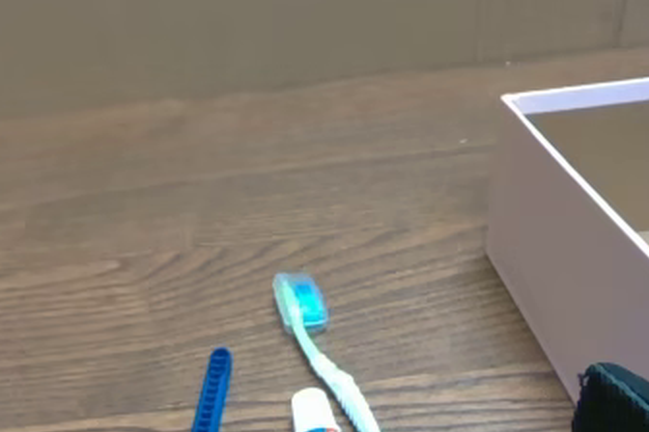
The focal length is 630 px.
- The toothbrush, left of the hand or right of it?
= right
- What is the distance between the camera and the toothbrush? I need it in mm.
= 335
